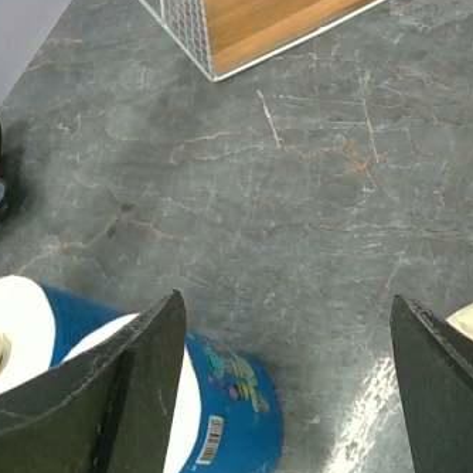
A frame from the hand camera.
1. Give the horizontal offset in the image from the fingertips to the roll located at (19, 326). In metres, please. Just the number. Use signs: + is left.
0.179
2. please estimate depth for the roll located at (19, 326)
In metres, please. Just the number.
0.363
